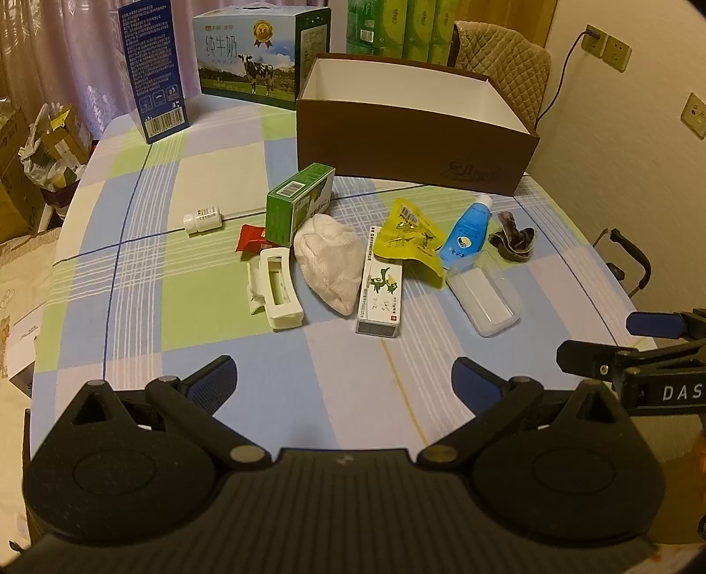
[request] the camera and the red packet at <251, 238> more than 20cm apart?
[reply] Yes
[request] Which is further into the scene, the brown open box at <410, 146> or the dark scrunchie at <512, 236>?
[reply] brown open box
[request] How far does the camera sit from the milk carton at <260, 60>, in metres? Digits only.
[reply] 0.511
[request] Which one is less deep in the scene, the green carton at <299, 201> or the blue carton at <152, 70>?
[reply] green carton
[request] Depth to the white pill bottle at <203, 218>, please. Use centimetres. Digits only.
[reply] 37.2
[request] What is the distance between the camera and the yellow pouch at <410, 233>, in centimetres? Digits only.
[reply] 35.9
